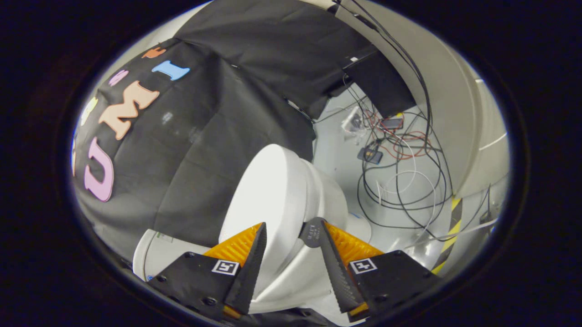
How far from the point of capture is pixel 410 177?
1.097 ft

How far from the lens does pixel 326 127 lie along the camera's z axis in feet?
2.97

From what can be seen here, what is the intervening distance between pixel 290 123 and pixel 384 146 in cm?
62.7

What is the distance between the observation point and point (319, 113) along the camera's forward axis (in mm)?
1042

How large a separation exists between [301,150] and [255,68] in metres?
0.72

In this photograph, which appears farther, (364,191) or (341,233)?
(364,191)

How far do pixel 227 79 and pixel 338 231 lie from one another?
1.01m

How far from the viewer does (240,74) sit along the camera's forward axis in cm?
76.5

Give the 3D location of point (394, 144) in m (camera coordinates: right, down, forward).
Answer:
(0.363, -0.081, 0.430)

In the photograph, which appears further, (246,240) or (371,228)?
(371,228)

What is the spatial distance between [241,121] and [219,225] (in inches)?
24.41

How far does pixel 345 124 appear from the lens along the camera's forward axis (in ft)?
2.13

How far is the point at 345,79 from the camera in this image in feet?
2.71

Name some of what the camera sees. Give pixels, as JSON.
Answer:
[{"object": "toilet lid", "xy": [268, 191]}]

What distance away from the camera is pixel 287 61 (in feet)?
2.43

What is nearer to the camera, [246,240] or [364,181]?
[246,240]

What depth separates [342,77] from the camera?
2.632 ft

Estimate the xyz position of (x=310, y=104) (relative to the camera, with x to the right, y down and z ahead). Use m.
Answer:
(0.137, -0.494, 0.993)
